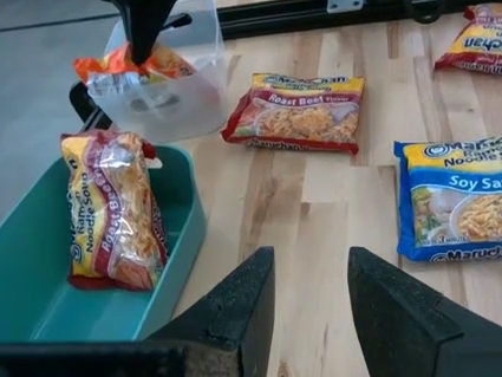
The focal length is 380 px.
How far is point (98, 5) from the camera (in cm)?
325.1
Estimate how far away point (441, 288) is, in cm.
28.1
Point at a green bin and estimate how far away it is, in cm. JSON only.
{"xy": [20, 298], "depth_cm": 31.4}
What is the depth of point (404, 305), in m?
0.070
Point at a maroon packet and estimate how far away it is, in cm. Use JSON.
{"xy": [109, 207], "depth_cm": 31.0}
